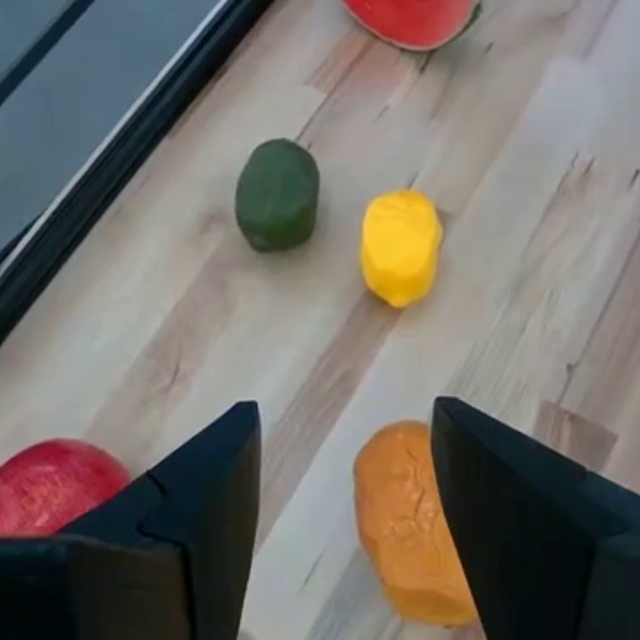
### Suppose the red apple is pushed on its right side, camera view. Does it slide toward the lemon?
no

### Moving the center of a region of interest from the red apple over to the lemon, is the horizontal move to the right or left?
right

